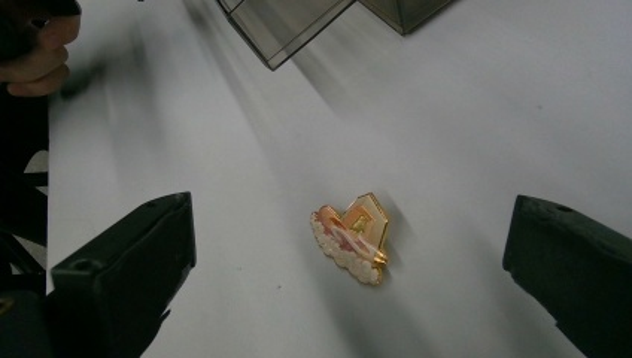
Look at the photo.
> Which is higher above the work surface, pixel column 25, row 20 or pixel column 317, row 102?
pixel column 25, row 20
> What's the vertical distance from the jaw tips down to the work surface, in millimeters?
about 25mm
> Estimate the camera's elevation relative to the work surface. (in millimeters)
about 124mm
